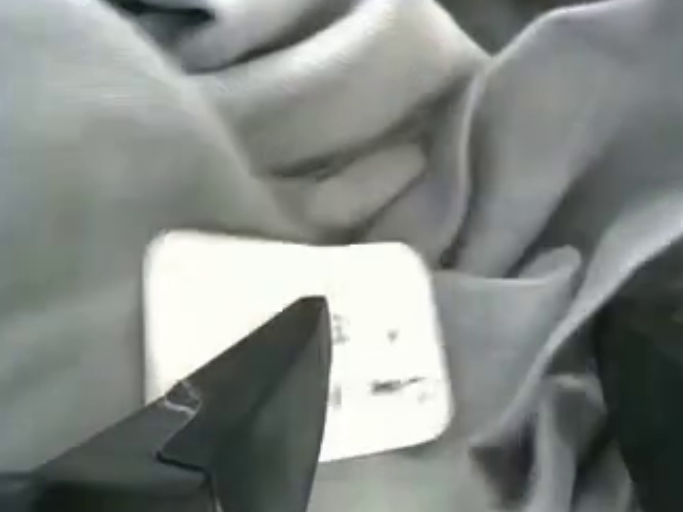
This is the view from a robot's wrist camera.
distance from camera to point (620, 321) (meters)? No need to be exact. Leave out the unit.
0.09
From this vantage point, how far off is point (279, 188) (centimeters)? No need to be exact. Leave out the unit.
13
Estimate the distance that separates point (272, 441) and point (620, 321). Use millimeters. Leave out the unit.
50
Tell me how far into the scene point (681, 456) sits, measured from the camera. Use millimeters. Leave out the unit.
77
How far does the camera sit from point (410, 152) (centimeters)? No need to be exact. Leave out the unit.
14
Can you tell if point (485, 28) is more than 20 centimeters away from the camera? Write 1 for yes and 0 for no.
0
